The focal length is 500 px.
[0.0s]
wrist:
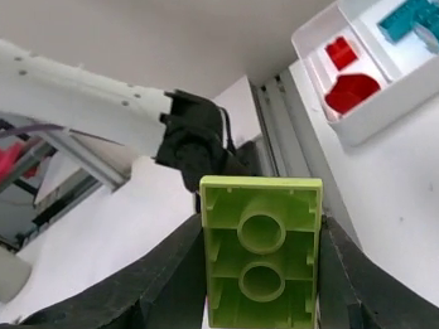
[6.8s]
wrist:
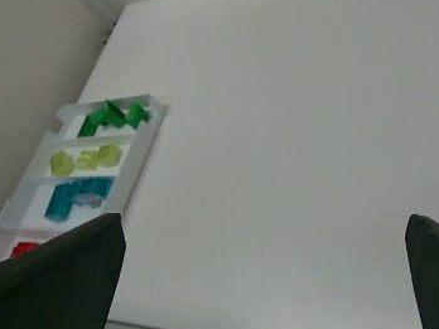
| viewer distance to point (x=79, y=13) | 118 centimeters |
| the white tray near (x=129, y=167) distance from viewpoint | 82 centimeters |
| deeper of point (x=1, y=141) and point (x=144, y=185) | point (x=1, y=141) |
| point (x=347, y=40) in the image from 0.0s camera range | 70 centimeters |
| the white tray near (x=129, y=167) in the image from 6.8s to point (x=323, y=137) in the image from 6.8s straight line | 33 centimeters |
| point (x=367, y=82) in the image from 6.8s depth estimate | 66 centimeters |
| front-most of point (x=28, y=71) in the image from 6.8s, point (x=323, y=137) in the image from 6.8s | point (x=323, y=137) in the image from 6.8s |
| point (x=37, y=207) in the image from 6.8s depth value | 95 centimeters |
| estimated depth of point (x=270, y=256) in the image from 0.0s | 13 centimeters |
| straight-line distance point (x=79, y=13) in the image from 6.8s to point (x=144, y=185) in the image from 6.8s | 56 centimeters |
